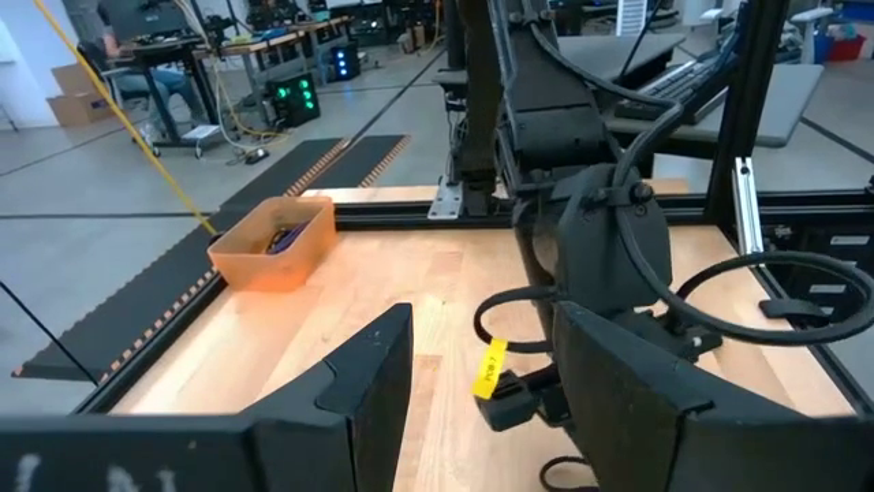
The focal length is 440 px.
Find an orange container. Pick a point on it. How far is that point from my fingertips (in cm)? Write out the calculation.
Where the fingertips would meet: pixel (481, 327), depth ≈ 11.0 cm
Orange container: pixel (256, 271), depth ≈ 61.1 cm
Ahead = object depth − fingertip depth = 61.1 − 11.0 = 50.1 cm
Right of the fingertips ≈ -26.6 cm
Down from the fingertips ≈ 1.0 cm
Total distance = √(ahead² + right² + down²) = √(50.1² + (-26.6)² + 1.0²) = 56.7 cm
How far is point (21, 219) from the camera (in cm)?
324.2
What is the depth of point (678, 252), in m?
0.61
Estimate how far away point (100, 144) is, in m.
4.79
